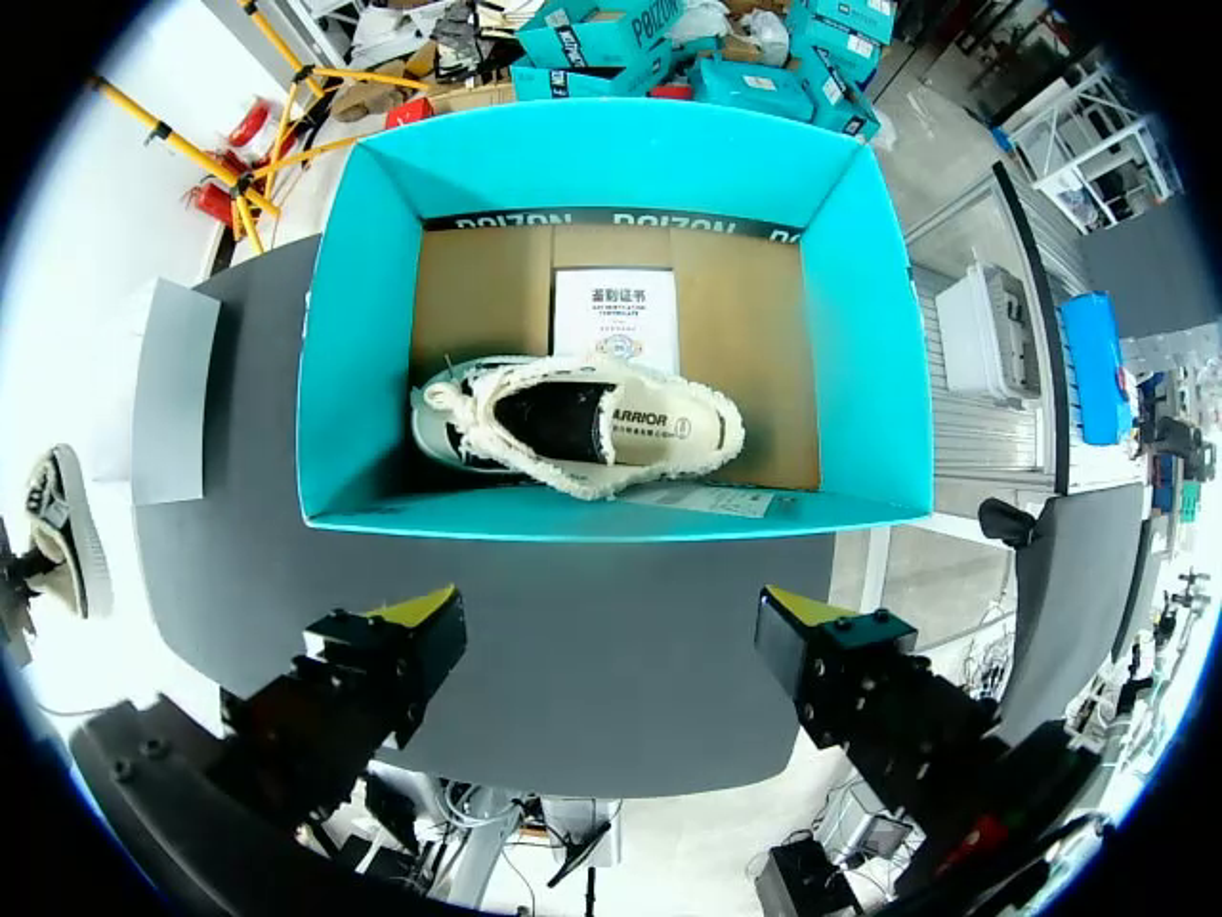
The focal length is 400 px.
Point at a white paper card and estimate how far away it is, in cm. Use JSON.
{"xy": [613, 310], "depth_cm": 34.6}
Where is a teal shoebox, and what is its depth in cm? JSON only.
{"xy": [621, 161], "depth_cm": 25.8}
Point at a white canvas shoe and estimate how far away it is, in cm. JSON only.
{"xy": [596, 425], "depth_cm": 26.7}
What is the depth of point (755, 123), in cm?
20.4
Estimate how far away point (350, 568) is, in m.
0.348
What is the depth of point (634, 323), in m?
0.347
